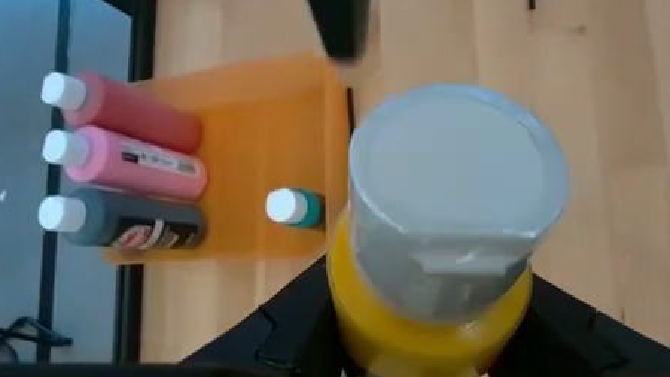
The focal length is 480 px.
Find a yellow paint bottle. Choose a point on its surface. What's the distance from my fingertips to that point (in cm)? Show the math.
Where the fingertips would meet: at (409, 271), depth ≈ 11.0 cm
Yellow paint bottle: at (457, 161), depth ≈ 5.9 cm
Ahead = object depth - fingertip depth = 5.9 - 11.0 = -5.1 cm
Right of the fingertips ≈ 0.1 cm
Down from the fingertips ≈ -2.2 cm
Total distance = sqrt(ahead^2 + right^2 + down^2) = sqrt((-5.1)^2 + 0.1^2 + (-2.2)^2) = 5.6 cm
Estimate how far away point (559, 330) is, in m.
0.068
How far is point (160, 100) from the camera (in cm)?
50.1
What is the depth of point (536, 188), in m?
0.058
